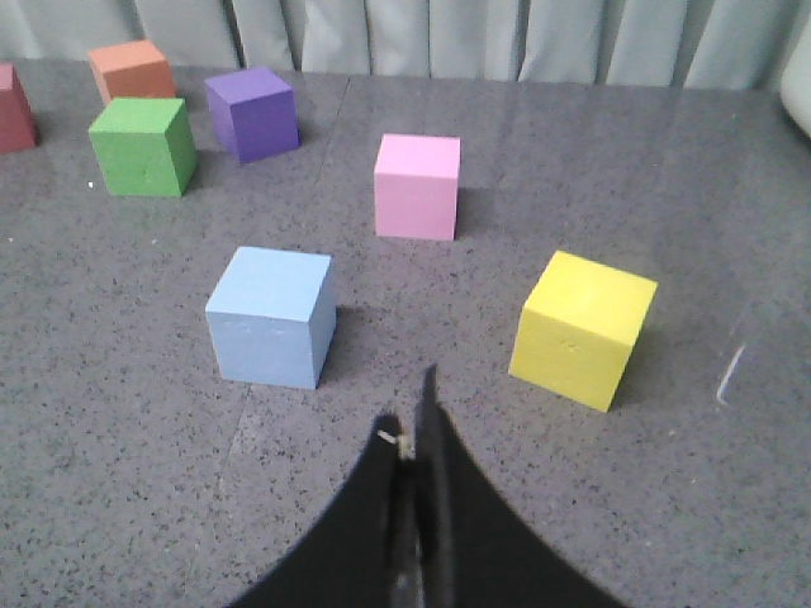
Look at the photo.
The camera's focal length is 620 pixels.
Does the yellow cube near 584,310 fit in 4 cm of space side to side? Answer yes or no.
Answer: no
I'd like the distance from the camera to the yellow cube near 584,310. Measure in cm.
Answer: The depth is 35.0 cm.
